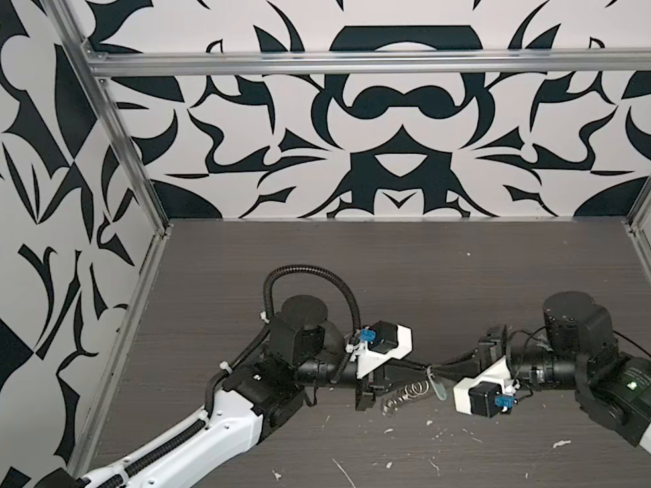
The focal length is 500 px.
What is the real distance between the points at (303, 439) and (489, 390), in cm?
46.3
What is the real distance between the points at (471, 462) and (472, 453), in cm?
1.4
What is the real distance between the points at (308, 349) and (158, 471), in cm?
21.0
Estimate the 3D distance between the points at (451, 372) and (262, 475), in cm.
41.6
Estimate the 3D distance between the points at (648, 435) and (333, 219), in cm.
90.4
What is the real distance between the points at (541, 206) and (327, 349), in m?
0.805
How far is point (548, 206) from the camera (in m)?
1.256
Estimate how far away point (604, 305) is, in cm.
54.4
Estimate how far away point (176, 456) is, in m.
0.486
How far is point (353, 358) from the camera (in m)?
0.628
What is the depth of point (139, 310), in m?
1.108
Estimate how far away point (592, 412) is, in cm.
54.8
